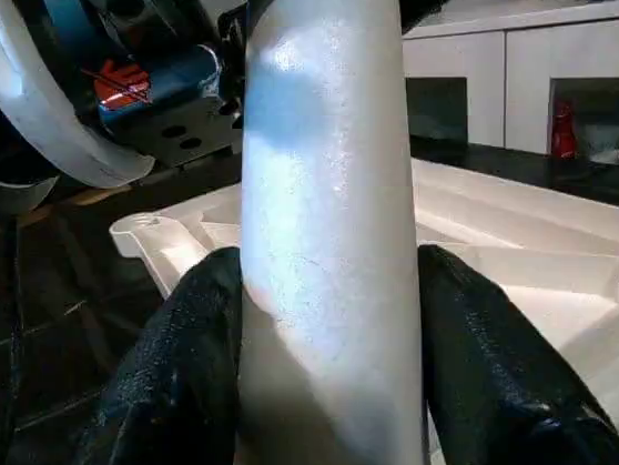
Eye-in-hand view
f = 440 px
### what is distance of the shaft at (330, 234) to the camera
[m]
0.086 m.

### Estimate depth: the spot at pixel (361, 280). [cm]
8.4 cm.

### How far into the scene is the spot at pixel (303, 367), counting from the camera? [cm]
8.1 cm.

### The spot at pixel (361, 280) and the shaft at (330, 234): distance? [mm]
11 mm.

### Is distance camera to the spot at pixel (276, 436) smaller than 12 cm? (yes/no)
Yes.

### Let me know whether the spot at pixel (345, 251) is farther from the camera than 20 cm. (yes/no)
No.

